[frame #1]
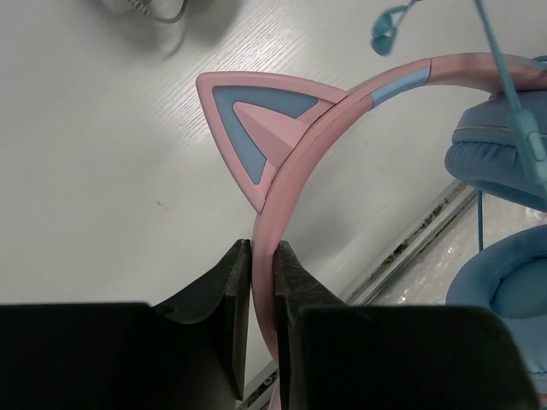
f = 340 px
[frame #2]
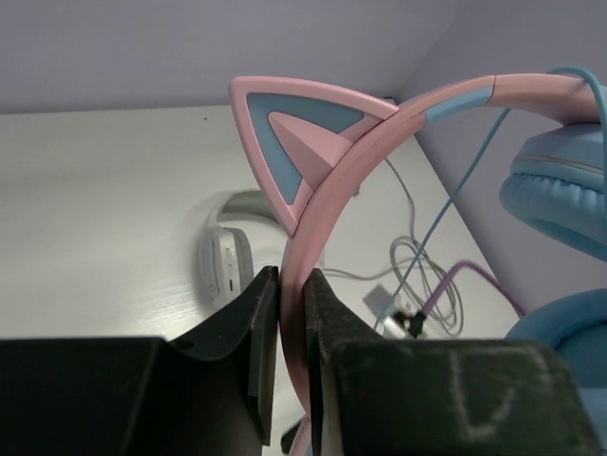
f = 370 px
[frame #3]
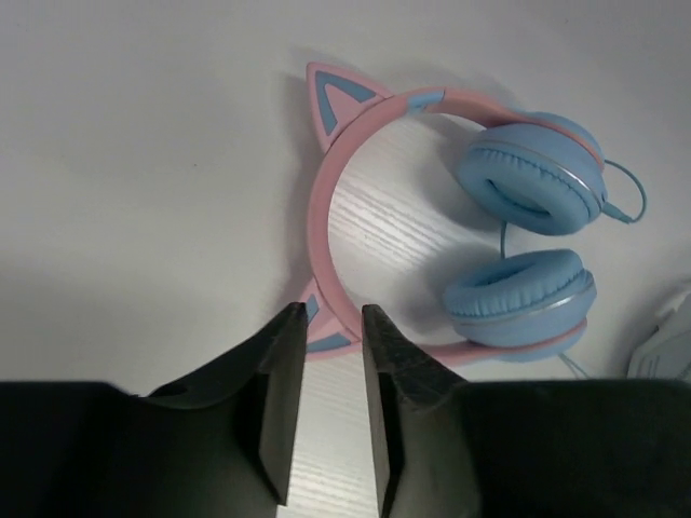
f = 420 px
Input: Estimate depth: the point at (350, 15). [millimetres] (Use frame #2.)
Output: 639 millimeters
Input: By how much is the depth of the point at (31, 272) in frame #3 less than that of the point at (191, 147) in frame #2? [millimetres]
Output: 404 millimeters
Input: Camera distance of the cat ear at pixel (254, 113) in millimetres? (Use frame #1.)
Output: 115 millimeters
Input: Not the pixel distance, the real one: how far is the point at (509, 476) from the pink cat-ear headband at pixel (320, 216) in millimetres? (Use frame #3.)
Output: 219 millimeters
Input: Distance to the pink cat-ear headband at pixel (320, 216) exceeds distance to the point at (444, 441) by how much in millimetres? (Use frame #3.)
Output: 197 millimeters
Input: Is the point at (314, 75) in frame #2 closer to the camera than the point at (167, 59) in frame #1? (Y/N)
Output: N
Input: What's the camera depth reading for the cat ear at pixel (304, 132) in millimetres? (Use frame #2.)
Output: 116 millimeters
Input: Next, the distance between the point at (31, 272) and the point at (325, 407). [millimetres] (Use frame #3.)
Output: 185 millimeters
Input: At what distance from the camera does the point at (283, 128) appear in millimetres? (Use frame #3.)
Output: 257 millimeters
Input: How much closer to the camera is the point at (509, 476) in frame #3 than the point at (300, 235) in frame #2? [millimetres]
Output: 90 millimeters
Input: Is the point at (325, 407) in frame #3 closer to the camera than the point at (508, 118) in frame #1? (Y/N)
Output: N
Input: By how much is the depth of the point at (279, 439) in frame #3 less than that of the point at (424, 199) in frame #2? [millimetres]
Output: 685 millimeters
